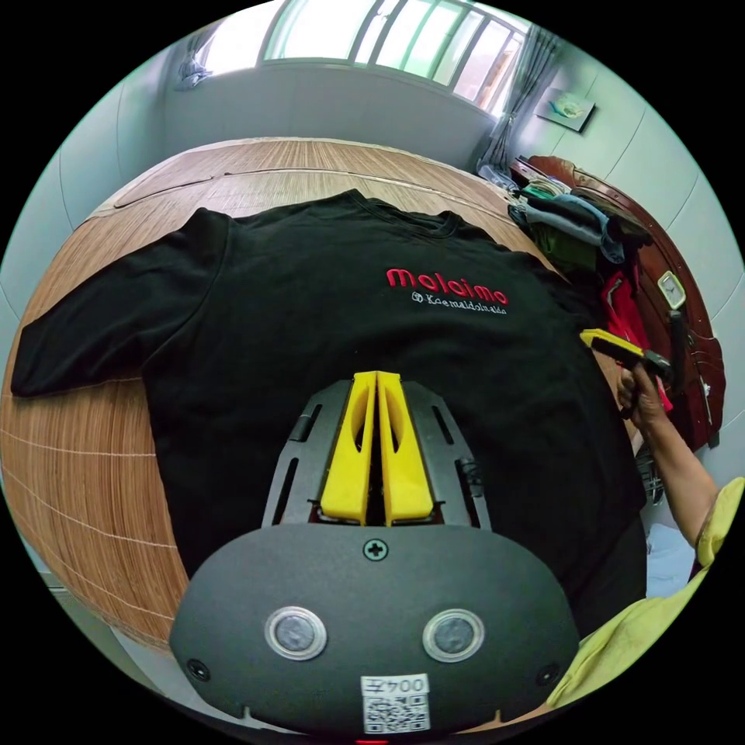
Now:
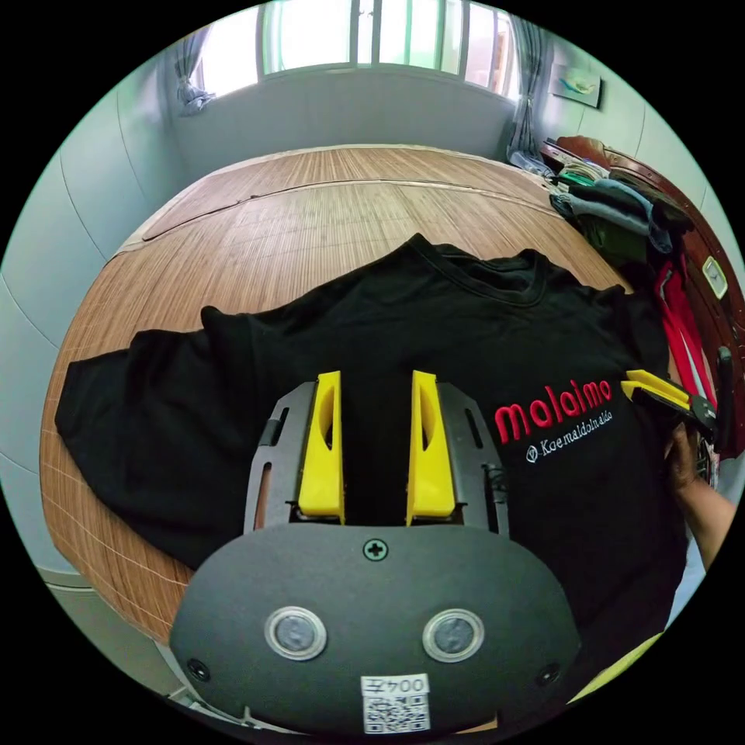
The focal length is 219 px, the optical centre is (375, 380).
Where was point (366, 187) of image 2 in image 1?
[334, 177]
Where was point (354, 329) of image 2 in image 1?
[305, 283]
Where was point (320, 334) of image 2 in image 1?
[274, 285]
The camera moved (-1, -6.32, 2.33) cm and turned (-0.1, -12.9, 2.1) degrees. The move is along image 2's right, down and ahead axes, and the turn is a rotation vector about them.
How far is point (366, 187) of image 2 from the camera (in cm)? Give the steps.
Same point in image 1: (334, 177)
Lens distortion: too large to triangulate
Estimated depth ≈ 47.0 cm
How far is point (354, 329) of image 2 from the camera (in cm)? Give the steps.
Same point in image 1: (305, 283)
Lens distortion: too large to triangulate
Estimated depth ≈ 24.6 cm
